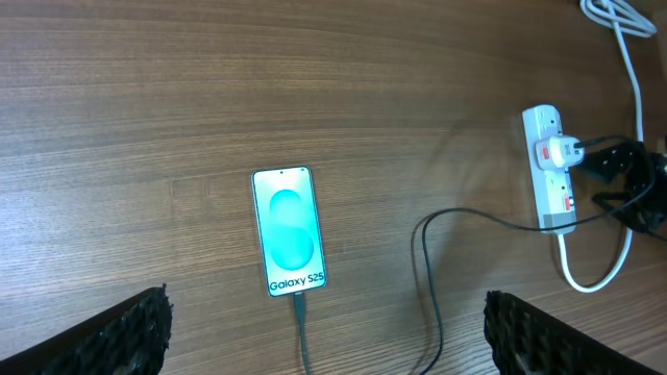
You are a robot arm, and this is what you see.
[request] How far off are the gripper fingertips from the phone located at (286, 207) (mm)? A rough figure will do. Don't use digits.
[reply] three hundred nine millimetres
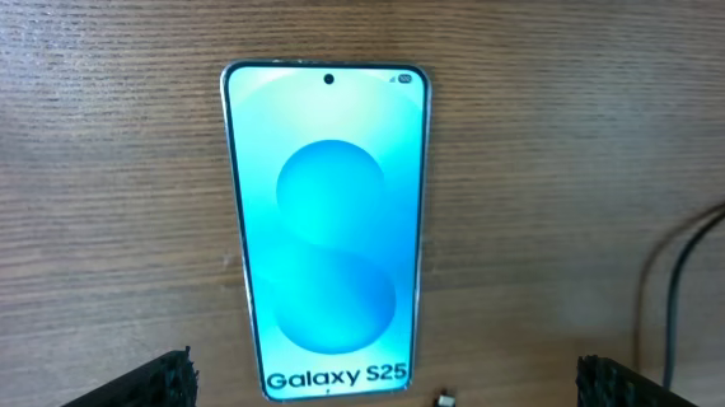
[request] How far off are the gripper fingertips from the phone located at (327, 120) (mm)? A rough figure will do. Don't use digits.
[reply] ninety-one millimetres
